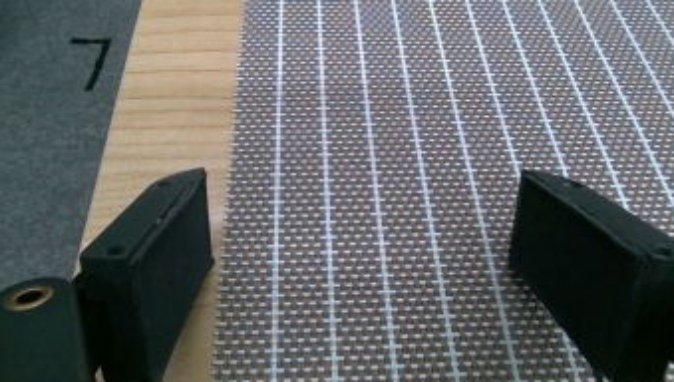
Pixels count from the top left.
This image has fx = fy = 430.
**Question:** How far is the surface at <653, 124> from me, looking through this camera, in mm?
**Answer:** about 125 millimetres

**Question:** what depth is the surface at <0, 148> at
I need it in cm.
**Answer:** about 87.9 centimetres

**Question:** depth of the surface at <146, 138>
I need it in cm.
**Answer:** about 11.9 centimetres

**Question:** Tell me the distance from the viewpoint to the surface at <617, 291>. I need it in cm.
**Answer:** about 6.5 centimetres

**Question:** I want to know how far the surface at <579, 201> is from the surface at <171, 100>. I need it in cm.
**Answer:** about 10.7 centimetres

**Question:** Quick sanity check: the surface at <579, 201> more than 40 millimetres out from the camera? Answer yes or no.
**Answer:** yes

